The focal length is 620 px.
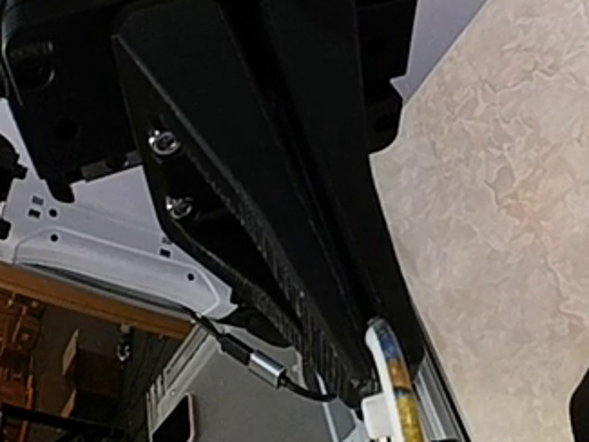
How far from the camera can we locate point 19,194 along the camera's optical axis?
1.406 feet

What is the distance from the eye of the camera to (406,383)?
8.9cm

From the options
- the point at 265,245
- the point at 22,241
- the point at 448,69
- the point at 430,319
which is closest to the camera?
the point at 265,245

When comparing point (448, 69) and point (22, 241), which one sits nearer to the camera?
point (22, 241)

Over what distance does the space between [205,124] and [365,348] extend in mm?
45

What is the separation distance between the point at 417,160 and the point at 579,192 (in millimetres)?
202

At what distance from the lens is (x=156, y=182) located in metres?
0.14

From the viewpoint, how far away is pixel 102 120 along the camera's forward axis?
0.14 metres

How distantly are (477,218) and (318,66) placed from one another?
1.372 ft

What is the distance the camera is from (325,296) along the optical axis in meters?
0.10

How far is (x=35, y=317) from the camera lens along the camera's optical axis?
192.69 inches

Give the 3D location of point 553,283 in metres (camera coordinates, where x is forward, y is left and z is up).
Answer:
(0.411, -0.182, -0.048)

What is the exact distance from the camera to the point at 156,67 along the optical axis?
10.5 cm

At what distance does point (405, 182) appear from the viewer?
0.60 metres

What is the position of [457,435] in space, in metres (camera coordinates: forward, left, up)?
(0.444, -0.119, -0.167)

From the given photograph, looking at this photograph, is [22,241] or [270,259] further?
[22,241]

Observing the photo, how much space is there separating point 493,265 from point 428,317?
7.8 cm

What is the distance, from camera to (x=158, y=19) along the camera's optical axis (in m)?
0.11

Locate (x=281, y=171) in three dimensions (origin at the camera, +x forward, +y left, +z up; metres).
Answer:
(0.101, 0.002, 0.008)

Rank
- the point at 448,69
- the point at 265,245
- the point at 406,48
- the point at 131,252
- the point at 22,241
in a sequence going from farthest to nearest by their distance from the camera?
1. the point at 448,69
2. the point at 131,252
3. the point at 22,241
4. the point at 406,48
5. the point at 265,245

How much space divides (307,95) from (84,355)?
153.67 inches

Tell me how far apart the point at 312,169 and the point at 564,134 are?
0.40 m
